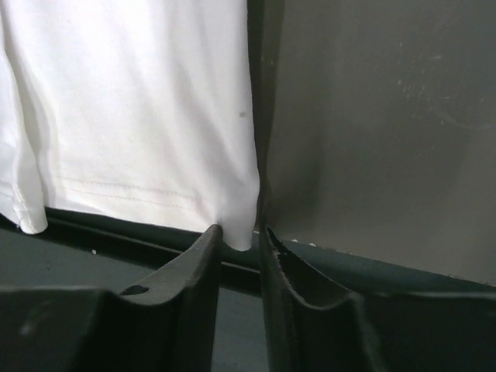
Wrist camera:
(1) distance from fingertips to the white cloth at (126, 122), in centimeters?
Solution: ~7.3 centimeters
